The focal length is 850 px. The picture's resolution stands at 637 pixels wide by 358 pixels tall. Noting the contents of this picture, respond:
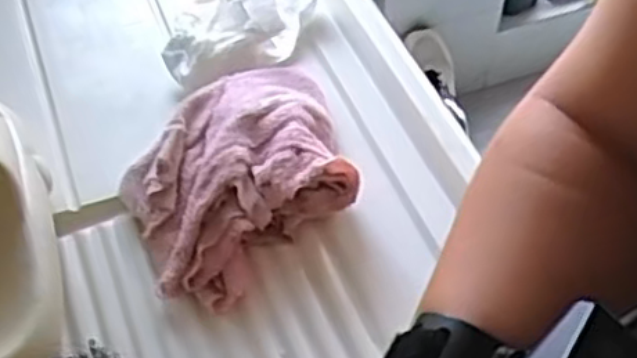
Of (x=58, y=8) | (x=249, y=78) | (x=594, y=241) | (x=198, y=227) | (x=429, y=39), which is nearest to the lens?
(x=594, y=241)

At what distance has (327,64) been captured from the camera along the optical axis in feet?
1.957

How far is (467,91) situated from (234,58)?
4.072 ft

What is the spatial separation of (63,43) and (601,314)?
1.443ft

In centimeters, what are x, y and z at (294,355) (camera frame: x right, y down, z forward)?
(-1.4, 9.9, 47.7)

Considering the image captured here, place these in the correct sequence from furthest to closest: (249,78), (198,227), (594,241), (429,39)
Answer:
1. (429,39)
2. (249,78)
3. (198,227)
4. (594,241)

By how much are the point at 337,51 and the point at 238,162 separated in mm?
152

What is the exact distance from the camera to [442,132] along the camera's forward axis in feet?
1.807

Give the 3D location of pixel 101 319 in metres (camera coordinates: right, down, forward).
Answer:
(-0.126, 0.082, 0.487)

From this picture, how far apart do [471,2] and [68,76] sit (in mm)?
1141

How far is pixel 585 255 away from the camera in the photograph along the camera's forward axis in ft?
1.122

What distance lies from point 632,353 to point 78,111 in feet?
1.289

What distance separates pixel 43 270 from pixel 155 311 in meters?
0.068

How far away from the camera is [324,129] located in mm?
554

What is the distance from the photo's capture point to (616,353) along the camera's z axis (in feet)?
1.003

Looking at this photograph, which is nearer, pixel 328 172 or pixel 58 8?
pixel 328 172

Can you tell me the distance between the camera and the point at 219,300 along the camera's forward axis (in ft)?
1.586

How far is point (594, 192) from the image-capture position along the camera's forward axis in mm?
345

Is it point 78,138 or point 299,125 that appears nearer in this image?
point 299,125

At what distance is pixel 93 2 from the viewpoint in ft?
2.146

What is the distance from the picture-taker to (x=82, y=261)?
512 mm

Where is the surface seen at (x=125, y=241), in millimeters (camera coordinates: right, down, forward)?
(-118, 38, 514)
